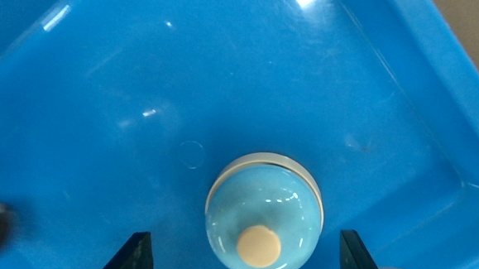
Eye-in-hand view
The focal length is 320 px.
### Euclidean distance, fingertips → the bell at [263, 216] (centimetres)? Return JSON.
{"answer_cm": 3.3}

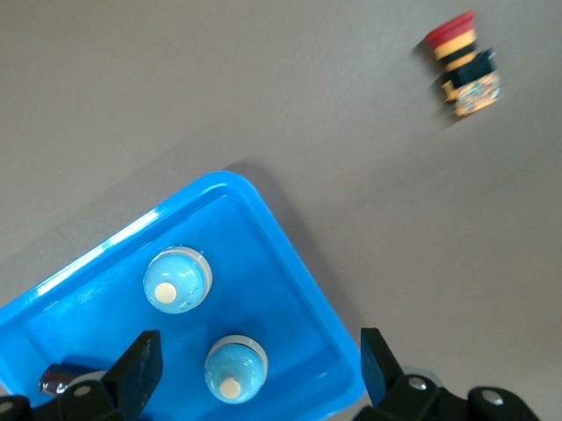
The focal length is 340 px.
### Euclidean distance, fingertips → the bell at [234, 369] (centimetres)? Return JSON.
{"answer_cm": 18.4}

